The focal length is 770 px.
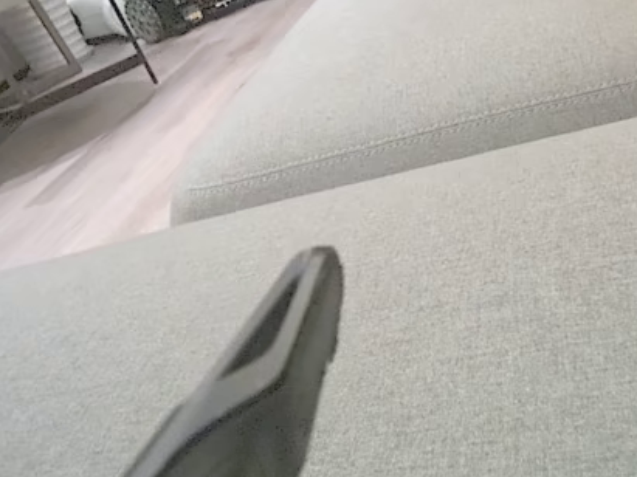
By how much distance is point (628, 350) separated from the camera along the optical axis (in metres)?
0.27

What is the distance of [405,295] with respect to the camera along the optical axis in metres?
0.35

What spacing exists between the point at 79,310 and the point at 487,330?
28.2cm

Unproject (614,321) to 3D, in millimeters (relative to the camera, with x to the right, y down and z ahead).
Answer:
(113, 33, 281)

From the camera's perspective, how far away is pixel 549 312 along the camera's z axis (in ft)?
0.99

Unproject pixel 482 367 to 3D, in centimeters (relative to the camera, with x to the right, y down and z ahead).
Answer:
(6.3, 5.0, 29.1)

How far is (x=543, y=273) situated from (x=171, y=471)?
269mm

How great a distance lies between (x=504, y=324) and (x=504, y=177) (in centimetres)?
14.1

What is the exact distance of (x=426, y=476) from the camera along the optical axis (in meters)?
0.26

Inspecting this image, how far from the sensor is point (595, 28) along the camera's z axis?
0.64 m

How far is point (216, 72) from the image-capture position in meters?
2.64

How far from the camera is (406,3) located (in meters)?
0.90

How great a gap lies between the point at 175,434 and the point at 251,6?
3.53 m

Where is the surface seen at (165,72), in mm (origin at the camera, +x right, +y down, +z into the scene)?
(-539, -605, 2913)

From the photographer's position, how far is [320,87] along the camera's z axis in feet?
2.51

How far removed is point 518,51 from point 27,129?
2508 millimetres

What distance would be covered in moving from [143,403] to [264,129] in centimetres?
41.9

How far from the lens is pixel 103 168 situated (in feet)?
7.01

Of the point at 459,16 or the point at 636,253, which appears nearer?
the point at 636,253
